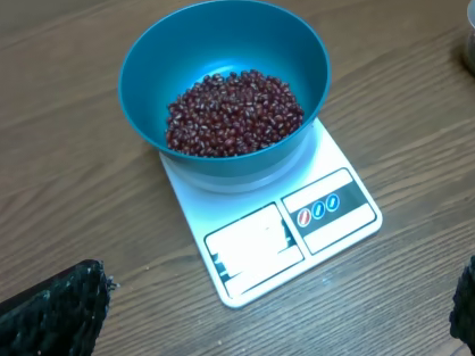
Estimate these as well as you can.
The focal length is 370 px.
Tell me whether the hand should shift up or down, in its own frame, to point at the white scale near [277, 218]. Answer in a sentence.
For pointing at the white scale near [277, 218], the required vertical shift in the tool frame is down.
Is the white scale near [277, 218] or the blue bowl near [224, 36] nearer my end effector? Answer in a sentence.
Of the white scale and the blue bowl, the one the claw is nearest to is the white scale.
